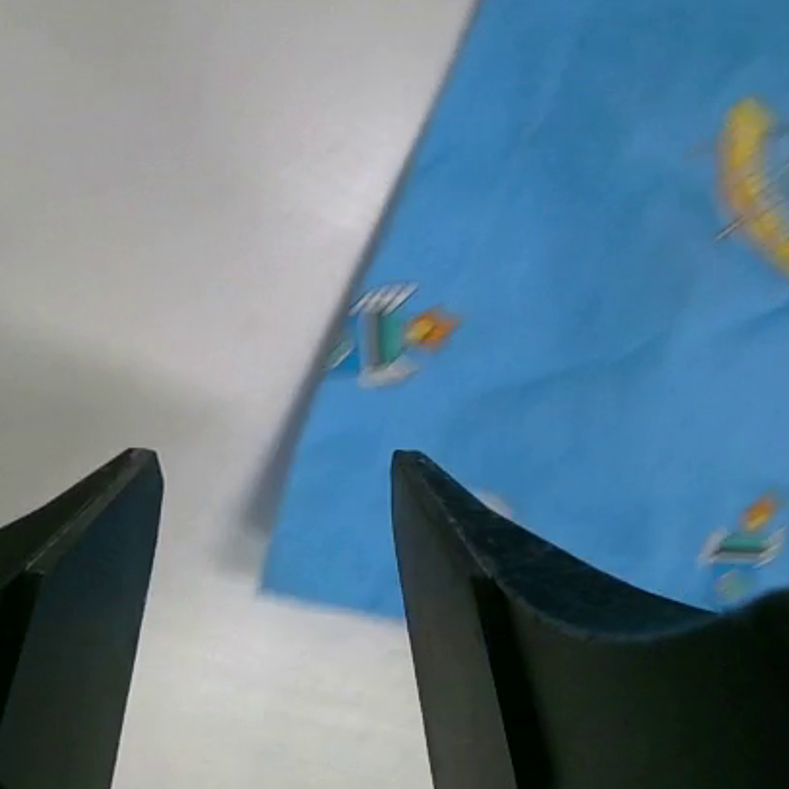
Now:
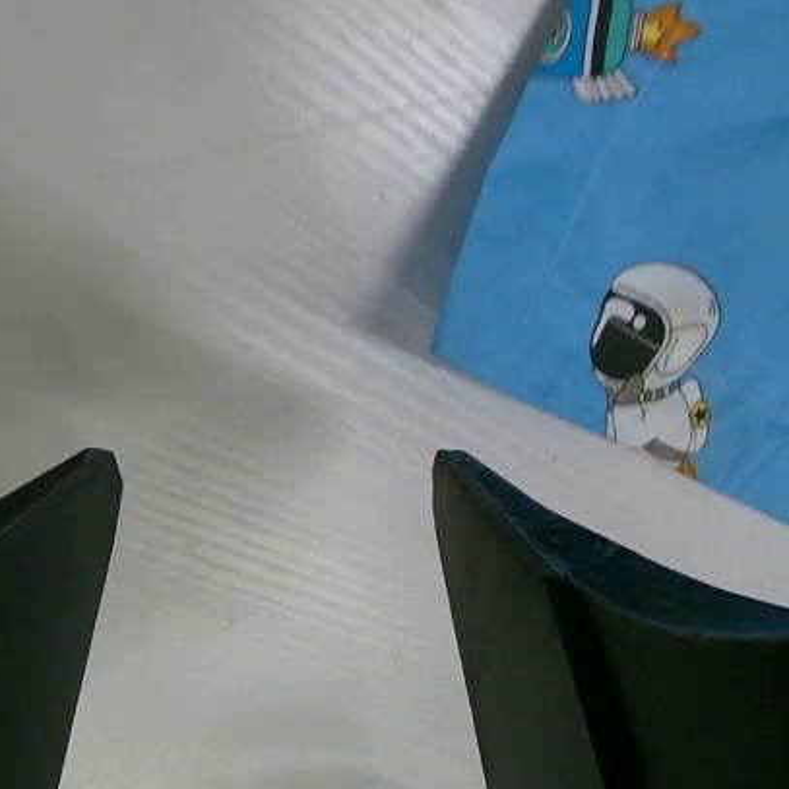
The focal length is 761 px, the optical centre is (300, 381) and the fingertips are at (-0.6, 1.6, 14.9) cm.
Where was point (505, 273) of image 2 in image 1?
[319, 519]
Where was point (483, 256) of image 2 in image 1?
[302, 508]
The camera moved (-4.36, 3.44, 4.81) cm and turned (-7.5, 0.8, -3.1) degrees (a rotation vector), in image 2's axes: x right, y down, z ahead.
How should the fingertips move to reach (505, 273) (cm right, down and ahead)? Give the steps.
Same point in image 1: (319, 519)
Lens distortion: small
Corrected for the turn = (319, 519) rotated by (7.5, -0.8, 3.1) degrees = (303, 418)
Parallax in x = 303 - 505 = -202 px
Pixels from centre = 303 - 300 = 3 px
Depth = (focal length * move right - pixels from centre * move ahead) / parallax = (761 * (-4.36) - 3 * 4.81) / (-202) = (-3317.96 - 14.43) / (-202) = -3332.39 / (-202) = 16.5 cm
Right of the camera = (x - centre x) * depth / focal length = (505 - 300) * 16.5 / 761 = 4.4 cm
Down from the camera = (y - centre y) * depth / focal length = (273 - 381) * 16.5 / 761 = -2.3 cm
Offset = (right, down, depth) - fingertips = (4.4, -2.3, 16.5) - (-0.6, 1.6, 14.9) = (5.0, -3.9, 1.6) cm
Between the fingers? no
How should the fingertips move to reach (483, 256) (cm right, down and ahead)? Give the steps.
Same point in image 1: (302, 508)
Lens distortion: small
Corrected for the turn = (302, 508) rotated by (7.5, -0.8, 3.1) degrees = (287, 407)
Parallax in x = 287 - 483 = -196 px
Pixels from centre = 287 - 300 = -13 px
Depth = (focal length * move right - pixels from centre * move ahead) / parallax = (761 * (-4.36) - (-13) * 4.81) / (-196) = (-3317.96 - (-62.53)) / (-196) = -3255.43 / (-196) = 16.6 cm
Right of the camera = (x - centre x) * depth / focal length = (483 - 300) * 16.6 / 761 = 4.0 cm
Down from the camera = (y - centre y) * depth / focal length = (256 - 381) * 16.6 / 761 = -2.7 cm
Offset = (right, down, depth) - fingertips = (4.0, -2.7, 16.6) - (-0.6, 1.6, 14.9) = (4.6, -4.3, 1.7) cm
Between the fingers? no
